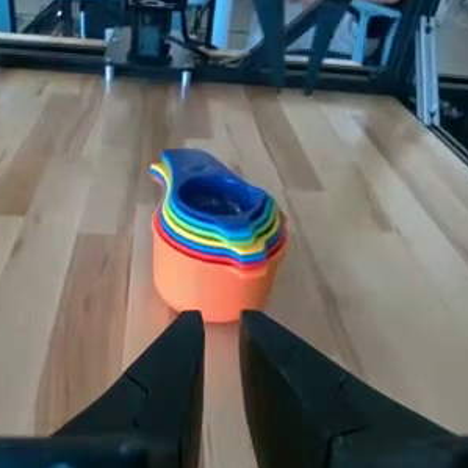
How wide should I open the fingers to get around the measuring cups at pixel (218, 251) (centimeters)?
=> ~7.9 centimeters
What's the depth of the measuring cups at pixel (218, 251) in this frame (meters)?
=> ~0.285 meters
